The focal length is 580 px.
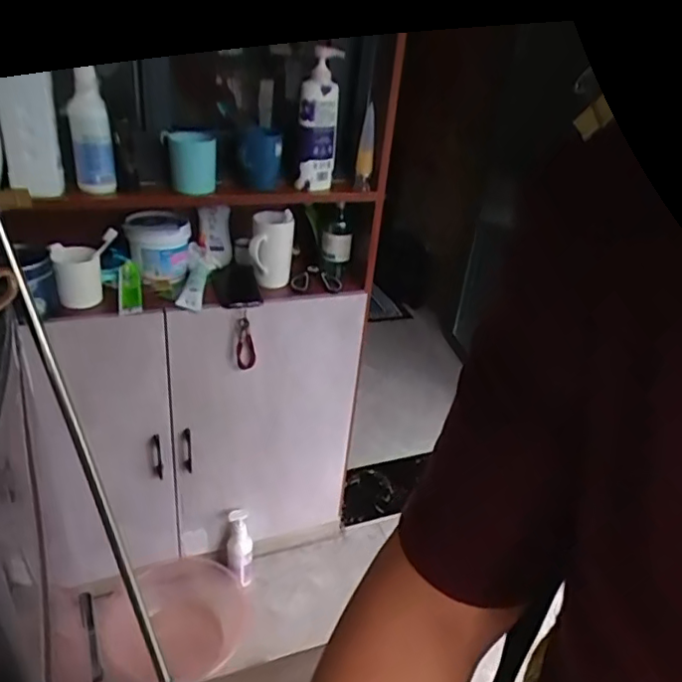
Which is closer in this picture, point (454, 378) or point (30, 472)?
point (30, 472)

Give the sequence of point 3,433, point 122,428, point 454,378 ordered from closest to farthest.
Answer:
point 3,433 → point 122,428 → point 454,378

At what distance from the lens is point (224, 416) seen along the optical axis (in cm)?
126.9

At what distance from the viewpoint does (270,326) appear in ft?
3.919

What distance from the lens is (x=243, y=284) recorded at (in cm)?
132.6

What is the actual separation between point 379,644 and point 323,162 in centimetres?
97.1

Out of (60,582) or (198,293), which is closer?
(198,293)

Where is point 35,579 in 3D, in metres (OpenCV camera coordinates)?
(-0.619, 0.482, 1.179)

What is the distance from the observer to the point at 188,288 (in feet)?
3.729

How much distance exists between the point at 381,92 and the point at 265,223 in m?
0.339

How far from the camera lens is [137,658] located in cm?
127.0

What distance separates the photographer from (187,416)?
122.8 centimetres

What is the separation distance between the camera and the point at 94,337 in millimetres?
1064

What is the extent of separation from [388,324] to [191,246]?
5.391ft

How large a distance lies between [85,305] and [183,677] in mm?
830

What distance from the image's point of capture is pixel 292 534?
1594 millimetres

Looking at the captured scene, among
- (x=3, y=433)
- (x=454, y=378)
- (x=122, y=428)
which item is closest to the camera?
(x=3, y=433)

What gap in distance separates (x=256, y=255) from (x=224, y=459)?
0.483 metres

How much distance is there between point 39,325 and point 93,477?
0.412m

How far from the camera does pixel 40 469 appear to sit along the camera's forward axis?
1.139 m

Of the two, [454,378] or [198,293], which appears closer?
[198,293]

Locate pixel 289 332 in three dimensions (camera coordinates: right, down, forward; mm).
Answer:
(-109, -18, 1236)

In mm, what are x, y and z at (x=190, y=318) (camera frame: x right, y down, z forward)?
(-293, -43, 1132)
